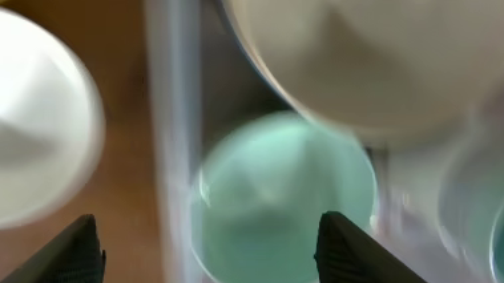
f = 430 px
the mint cup seen at [285, 173] L-R distance from jaws - right by 51 mm
the mint cup seen at [285, 173] forward offset from fingertips along the gripper's pointing direction - 179 mm
